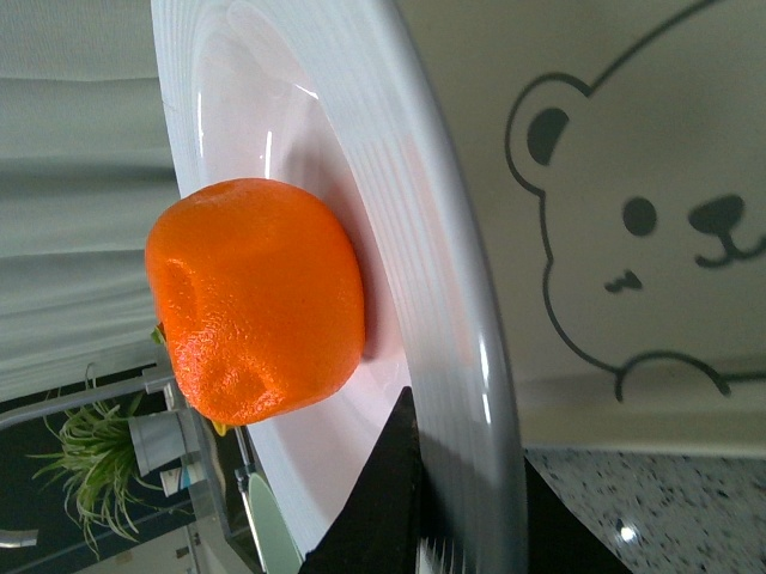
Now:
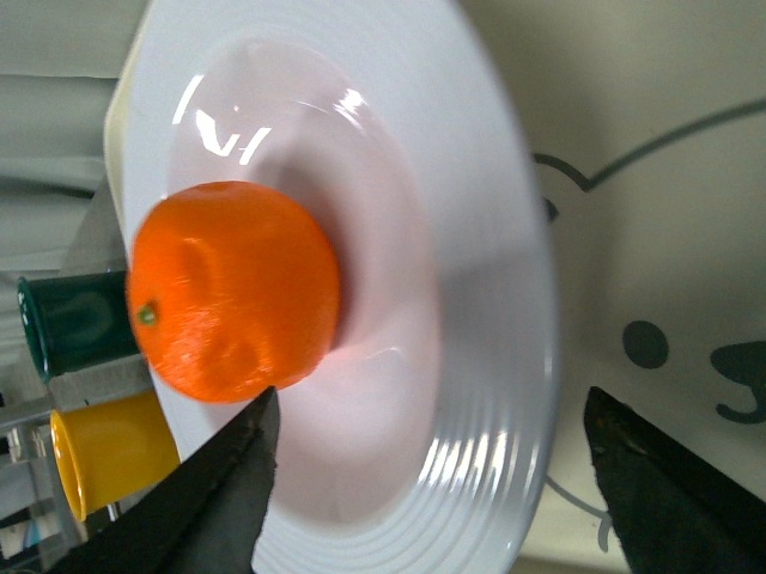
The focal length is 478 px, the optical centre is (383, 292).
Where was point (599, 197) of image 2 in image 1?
[597, 99]
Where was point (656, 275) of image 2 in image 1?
[643, 156]
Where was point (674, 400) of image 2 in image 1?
[663, 258]
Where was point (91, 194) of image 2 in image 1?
hidden
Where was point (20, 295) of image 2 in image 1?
hidden
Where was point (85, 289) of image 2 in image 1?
hidden
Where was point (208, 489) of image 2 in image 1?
on the gripper
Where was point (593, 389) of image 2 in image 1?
on the gripper
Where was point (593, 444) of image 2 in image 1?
on the gripper
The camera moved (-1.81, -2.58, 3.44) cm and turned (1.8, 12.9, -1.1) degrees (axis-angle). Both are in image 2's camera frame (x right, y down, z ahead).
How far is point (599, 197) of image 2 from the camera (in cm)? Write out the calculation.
In image 1: (597, 99)
Lens distortion: small
Without the rotation = (597, 99) rotated by (-1.8, -12.9, 1.1) degrees = (479, 132)
Shift in x = 479 - 599 = -120 px
Pixels from centre = 479 - 383 = 96 px
Depth = (focal length * move right - pixels from centre * move ahead) / shift = (478 * (-1.81) - 96 * 3.44) / (-120) = (-865.18 - 330.24) / (-120) = -1195.42 / (-120) = 10.0 cm
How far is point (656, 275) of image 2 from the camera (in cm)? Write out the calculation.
In image 1: (643, 156)
Lens distortion: small
Without the rotation = (643, 156) rotated by (-1.8, -12.9, 1.1) degrees = (518, 187)
Shift in x = 518 - 656 = -138 px
Pixels from centre = 518 - 383 = 135 px
Depth = (focal length * move right - pixels from centre * move ahead) / shift = (478 * (-1.81) - 135 * 3.44) / (-138) = (-865.18 - 464.4) / (-138) = -1329.58 / (-138) = 9.6 cm
